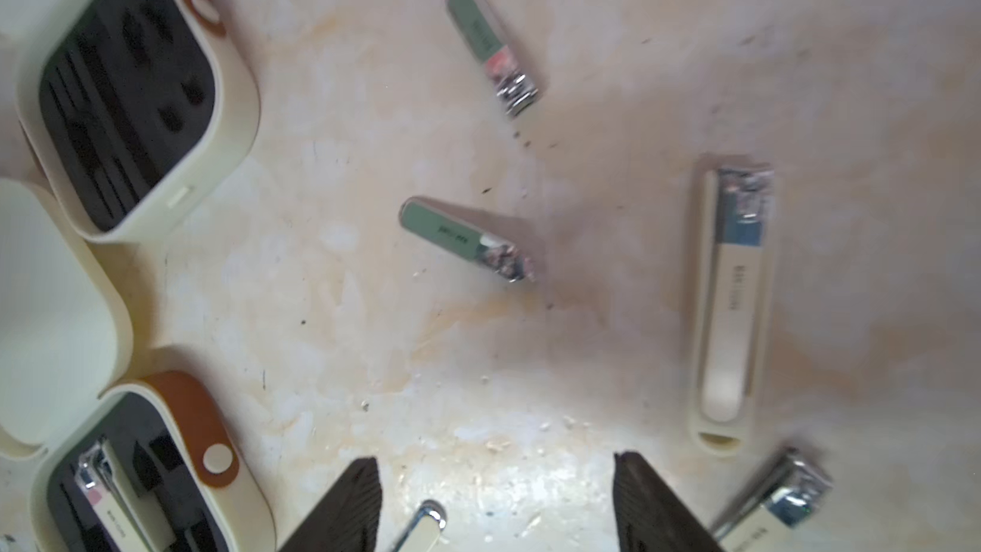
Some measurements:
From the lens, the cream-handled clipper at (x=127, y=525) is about 0.183 m away.
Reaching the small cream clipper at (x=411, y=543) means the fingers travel 0.033 m to the left, 0.083 m down and 0.038 m forward.
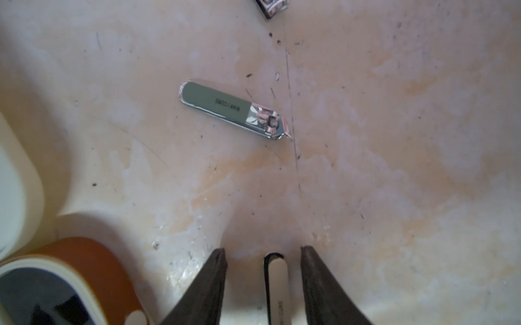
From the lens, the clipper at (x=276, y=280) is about 0.100 m away.
